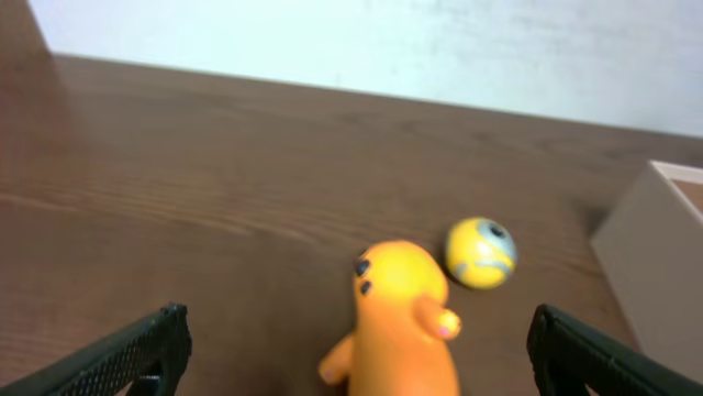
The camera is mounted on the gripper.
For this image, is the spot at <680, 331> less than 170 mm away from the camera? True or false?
False.
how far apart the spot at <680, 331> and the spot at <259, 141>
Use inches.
17.1 in.
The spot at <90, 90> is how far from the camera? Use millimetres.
513 mm.
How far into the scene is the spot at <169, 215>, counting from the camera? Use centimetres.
33.9 cm.
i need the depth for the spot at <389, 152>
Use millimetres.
465 mm.
